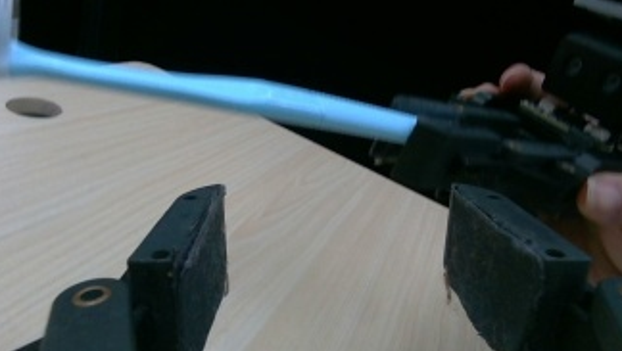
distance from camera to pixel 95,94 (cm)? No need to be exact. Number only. 49
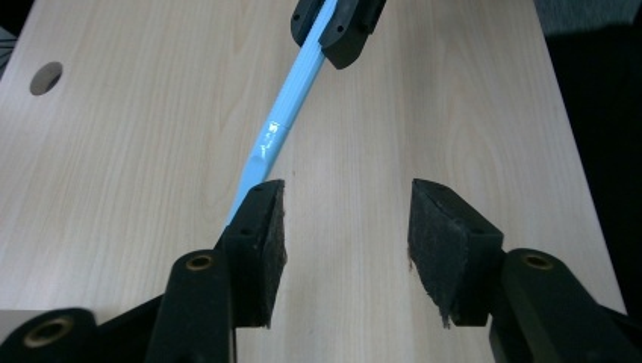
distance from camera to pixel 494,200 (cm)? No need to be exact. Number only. 21
